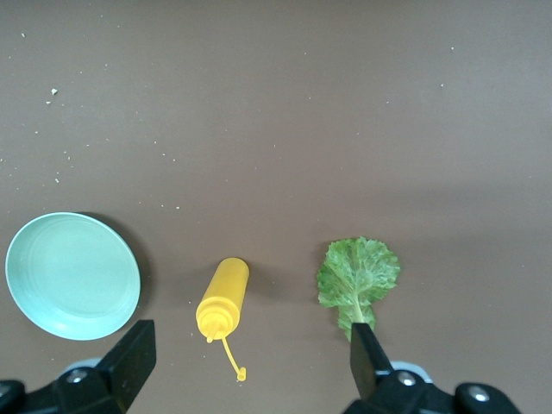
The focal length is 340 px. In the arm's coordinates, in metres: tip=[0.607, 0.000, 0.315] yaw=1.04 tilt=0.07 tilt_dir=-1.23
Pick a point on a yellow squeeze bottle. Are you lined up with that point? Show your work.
Yellow squeeze bottle: at (217, 314)
Where the gripper would land: (278, 212)
Gap right in the image ≈ -0.058 m
Gap up in the image ≈ -0.081 m
Image right, in the arm's axes = (cos(yaw), sin(yaw)) = (cos(1.04), sin(1.04)) = (0.506, 0.862)
Image up, in the arm's axes = (-sin(yaw), cos(yaw)) = (-0.862, 0.506)
Move = gap right · image right + gap up · image up = -0.058 · (0.506, 0.862) + (-0.081) · (-0.862, 0.506) = (0.040, -0.091) m
Goal = tip + move = (0.607, 0.000) + (0.040, -0.091) = (0.647, -0.091) m
Distance to move = √(0.040² + (-0.091)²) = 0.099 m
Lined up (within 0.02 m)? 0.099 ≥ 0.02, so no
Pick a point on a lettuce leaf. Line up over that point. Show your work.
Lettuce leaf: at (359, 271)
Where the gripper would land: (278, 212)
Gap right in the image ≈ 0.113 m
Gap up in the image ≈ -0.080 m
Image right, in the arm's axes = (cos(yaw), sin(yaw)) = (cos(1.04), sin(1.04)) = (0.506, 0.862)
Image up, in the arm's axes = (-sin(yaw), cos(yaw)) = (-0.862, 0.506)
Move = gap right · image right + gap up · image up = 0.113 · (0.506, 0.862) + (-0.080) · (-0.862, 0.506) = (0.126, 0.057) m
Goal = tip + move = (0.607, 0.000) + (0.126, 0.057) = (0.733, 0.057) m
Distance to move = √(0.126² + 0.057²) = 0.138 m
Lined up before moving (within 0.02 m)? 0.138 ≥ 0.02, so no
